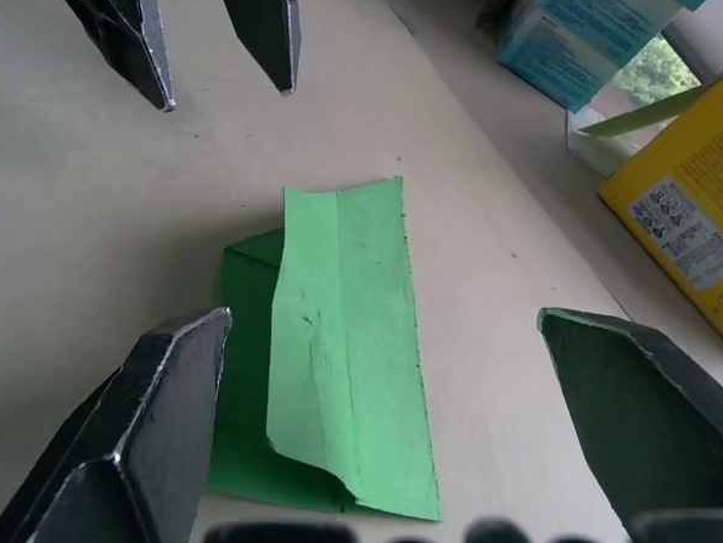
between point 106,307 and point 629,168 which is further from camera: Point 629,168.
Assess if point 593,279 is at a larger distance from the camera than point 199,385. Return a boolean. True
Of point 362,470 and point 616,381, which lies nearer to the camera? Point 616,381.
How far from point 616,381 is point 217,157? 6.2 inches.
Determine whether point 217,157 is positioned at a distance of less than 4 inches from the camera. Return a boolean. False
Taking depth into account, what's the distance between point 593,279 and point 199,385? 9.7 inches.
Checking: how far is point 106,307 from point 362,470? 3.3 inches.
